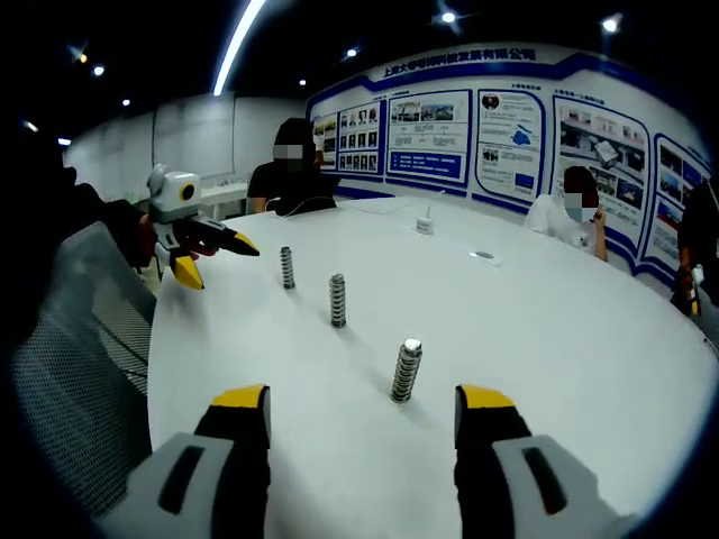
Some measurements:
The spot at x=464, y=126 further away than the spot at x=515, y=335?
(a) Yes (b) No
a
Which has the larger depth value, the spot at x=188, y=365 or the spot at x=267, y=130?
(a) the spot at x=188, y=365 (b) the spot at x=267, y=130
b
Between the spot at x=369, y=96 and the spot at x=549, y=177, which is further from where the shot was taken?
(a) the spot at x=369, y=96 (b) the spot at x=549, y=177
a
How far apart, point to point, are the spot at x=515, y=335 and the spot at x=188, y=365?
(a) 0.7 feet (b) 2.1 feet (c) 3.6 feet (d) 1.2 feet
d
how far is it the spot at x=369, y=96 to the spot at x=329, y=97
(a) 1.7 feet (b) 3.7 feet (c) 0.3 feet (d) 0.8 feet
b
